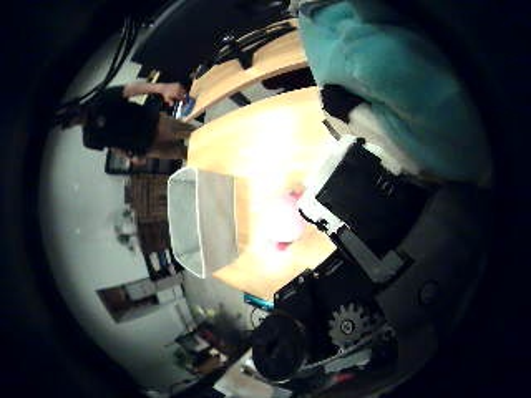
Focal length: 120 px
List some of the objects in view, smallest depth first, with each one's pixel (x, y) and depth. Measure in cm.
- pink object: [284, 223]; 26.9 cm
- white plastic bin: [201, 214]; 32.3 cm

